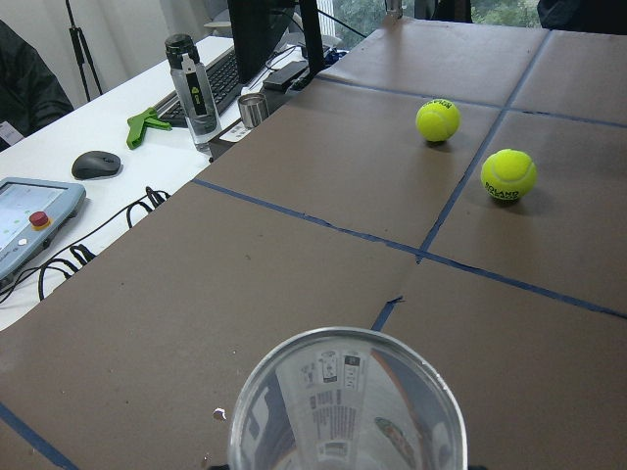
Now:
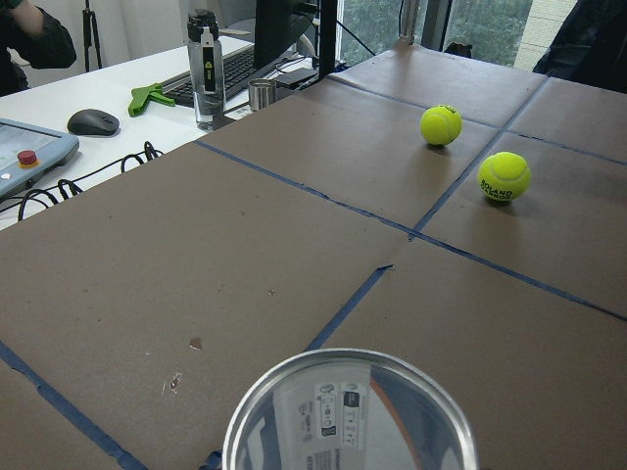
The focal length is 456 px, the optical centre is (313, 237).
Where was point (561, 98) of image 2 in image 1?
[566, 55]
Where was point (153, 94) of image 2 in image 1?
[148, 120]
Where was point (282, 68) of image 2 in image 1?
[272, 64]
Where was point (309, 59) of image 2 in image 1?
[298, 48]
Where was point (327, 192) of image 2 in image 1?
[329, 218]
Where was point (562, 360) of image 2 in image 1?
[584, 383]
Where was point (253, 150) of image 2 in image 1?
[251, 180]
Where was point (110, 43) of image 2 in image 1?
[102, 56]
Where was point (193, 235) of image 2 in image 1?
[203, 292]
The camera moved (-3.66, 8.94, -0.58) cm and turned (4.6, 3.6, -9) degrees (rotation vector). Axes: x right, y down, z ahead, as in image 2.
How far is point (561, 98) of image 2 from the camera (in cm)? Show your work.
Same point in image 1: (566, 55)
Lens distortion: small
With the camera's turn undone = (566, 55) rotated by (-4.6, -3.6, 9) degrees = (545, 138)
Parallax in y = 138 - 98 = 40 px
Pixels from centre = 138 - 237 = -99 px
Depth = (focal length * move down - pixels from centre * move ahead) / parallax = (456 * 8.94 - (-99) * (-0.58)) / 40 = (4076.64 - 57.42) / 40 = 4019.22 / 40 = 100.5 cm
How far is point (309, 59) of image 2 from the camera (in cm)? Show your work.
Same point in image 1: (298, 48)
Lens distortion: small
With the camera's turn undone = (298, 48) rotated by (-4.6, -3.6, 9) degrees = (296, 87)
Parallax in y = 87 - 59 = 28 px
Pixels from centre = 87 - 237 = -150 px
Depth = (focal length * move down - pixels from centre * move ahead) / parallax = (456 * 8.94 - (-150) * (-0.58)) / 28 = (4076.64 - 87) / 28 = 3989.64 / 28 = 142.5 cm
